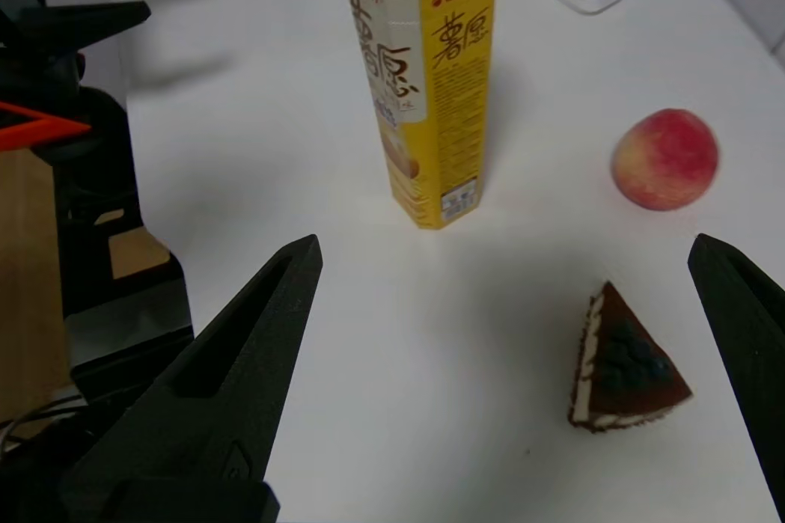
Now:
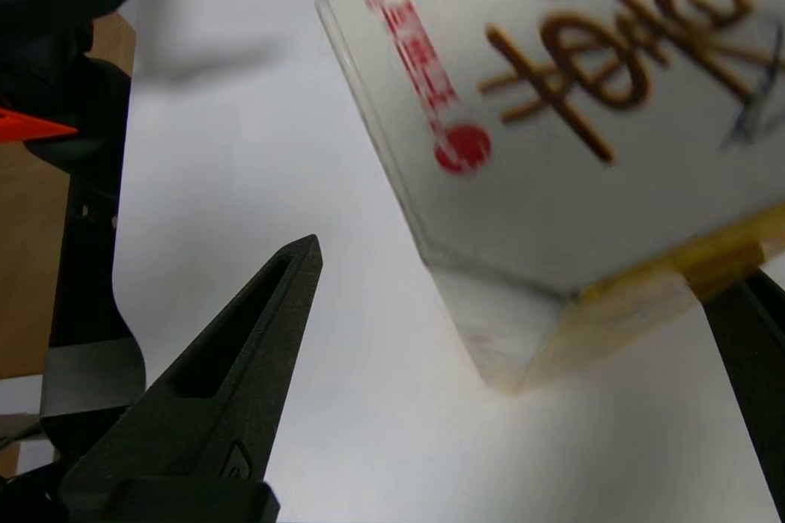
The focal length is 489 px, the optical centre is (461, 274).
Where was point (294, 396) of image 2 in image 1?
hidden
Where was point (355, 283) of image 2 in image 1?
[319, 194]
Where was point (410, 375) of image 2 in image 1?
[368, 241]
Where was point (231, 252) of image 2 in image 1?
[226, 189]
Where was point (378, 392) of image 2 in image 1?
[349, 254]
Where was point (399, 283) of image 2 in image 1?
[350, 190]
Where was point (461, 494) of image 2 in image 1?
[415, 302]
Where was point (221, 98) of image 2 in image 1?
[196, 95]
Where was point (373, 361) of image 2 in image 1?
[342, 237]
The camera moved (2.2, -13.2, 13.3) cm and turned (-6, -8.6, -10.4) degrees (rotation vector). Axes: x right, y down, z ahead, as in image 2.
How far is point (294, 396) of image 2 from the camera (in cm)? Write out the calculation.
Match in image 1: hidden, so can't triangulate
Estimated depth ≈ 26.5 cm
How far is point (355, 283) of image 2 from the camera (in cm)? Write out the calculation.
Match in image 1: (319, 194)
Lens distortion: small
Corrected for the turn = (319, 194) rotated by (6, 8.6, 10.4) degrees = (414, 126)
Disparity in y = 126 - 283 = -157 px
Pixels from centre = 126 - 274 = -148 px
Depth = (focal length · move down - pixels from centre · move ahead) / disparity = (489 · (-13.2) - (-148) · 13.3) / (-157) = (-6454.8 - (-1968.4)) / (-157) = -4486.4 / (-157) = 28.6 cm
